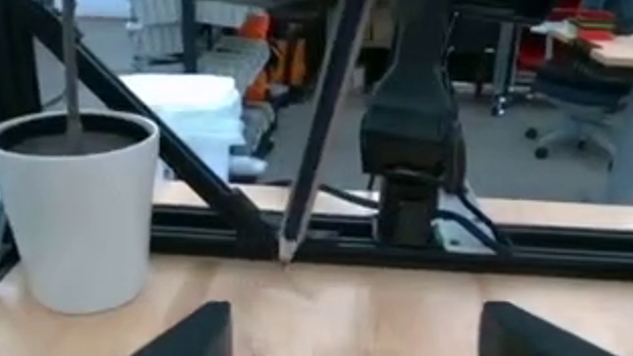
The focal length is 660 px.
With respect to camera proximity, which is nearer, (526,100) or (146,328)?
(146,328)

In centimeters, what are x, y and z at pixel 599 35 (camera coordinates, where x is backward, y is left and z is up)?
(-261.1, -109.9, 55.2)

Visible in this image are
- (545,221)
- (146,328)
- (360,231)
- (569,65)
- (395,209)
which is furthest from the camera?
(569,65)

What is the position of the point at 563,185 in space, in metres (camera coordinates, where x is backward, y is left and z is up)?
(-3.167, -1.176, -0.037)

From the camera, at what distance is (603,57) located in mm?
2247

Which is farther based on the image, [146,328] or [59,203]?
[146,328]

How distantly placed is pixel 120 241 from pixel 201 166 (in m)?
0.114

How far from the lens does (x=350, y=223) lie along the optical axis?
64.5 centimetres

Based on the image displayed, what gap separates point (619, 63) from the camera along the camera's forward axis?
7.296ft

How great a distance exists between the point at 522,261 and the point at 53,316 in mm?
410

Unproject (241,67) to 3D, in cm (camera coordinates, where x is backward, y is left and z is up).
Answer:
(-279.1, 31.9, 46.4)

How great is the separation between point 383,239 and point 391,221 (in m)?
0.019

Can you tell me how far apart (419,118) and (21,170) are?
0.319 metres

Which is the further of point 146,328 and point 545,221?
point 545,221

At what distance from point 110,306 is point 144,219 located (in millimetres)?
76

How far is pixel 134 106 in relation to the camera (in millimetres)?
575

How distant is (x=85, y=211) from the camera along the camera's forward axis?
1.551 ft

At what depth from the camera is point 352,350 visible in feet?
1.589

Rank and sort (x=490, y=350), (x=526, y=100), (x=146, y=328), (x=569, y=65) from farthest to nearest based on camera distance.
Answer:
(x=526, y=100) > (x=569, y=65) > (x=146, y=328) > (x=490, y=350)

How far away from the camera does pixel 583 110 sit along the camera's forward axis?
10.683 feet

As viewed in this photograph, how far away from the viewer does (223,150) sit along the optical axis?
82.19 inches

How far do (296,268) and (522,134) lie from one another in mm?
3563

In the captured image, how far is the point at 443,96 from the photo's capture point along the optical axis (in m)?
0.567
